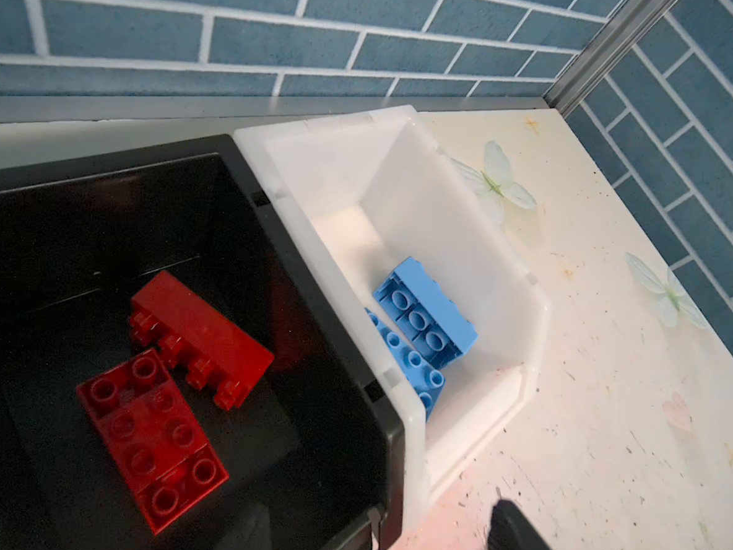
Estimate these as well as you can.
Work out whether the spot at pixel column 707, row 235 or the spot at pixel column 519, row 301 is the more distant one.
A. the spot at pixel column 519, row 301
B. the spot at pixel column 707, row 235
B
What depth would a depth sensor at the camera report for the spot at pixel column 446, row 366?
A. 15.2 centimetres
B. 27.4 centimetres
B
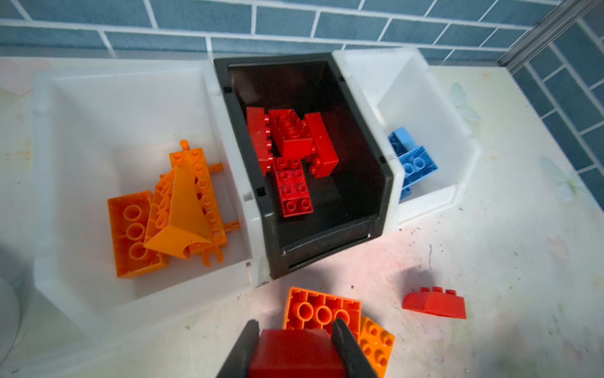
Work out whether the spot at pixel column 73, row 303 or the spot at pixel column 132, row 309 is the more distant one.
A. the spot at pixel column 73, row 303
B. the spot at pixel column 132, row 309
B
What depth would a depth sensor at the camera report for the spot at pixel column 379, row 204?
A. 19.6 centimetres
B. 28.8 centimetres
A
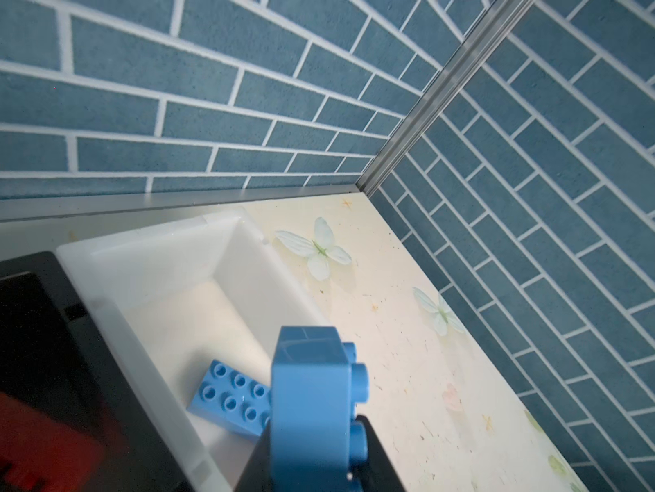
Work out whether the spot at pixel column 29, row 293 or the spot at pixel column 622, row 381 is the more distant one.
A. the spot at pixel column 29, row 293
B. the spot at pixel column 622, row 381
B
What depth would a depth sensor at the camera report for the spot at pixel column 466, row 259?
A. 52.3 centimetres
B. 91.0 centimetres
A
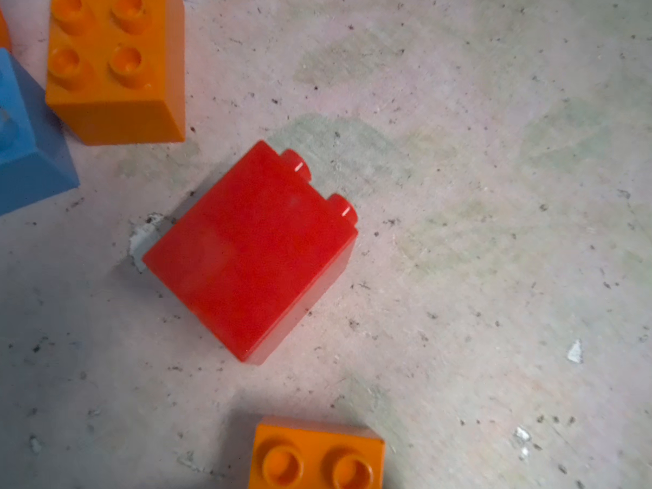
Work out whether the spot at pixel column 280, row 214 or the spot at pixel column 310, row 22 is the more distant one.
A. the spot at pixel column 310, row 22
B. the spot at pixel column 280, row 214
A
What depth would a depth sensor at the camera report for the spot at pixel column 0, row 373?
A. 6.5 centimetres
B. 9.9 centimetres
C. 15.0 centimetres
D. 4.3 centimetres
B
